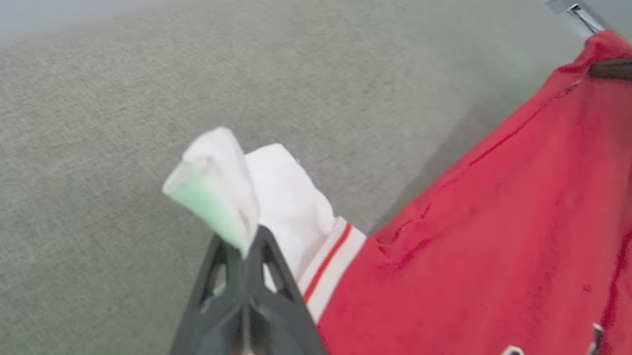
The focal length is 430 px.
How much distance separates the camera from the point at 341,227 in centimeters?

23.0 cm.

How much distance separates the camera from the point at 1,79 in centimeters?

21.7 cm.

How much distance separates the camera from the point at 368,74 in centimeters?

33.6 cm.

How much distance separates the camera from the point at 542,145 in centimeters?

30.5 cm.

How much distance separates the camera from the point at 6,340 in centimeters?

15.3 cm.

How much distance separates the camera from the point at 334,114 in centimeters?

29.7 cm.

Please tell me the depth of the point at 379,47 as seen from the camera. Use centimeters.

36.3 cm.

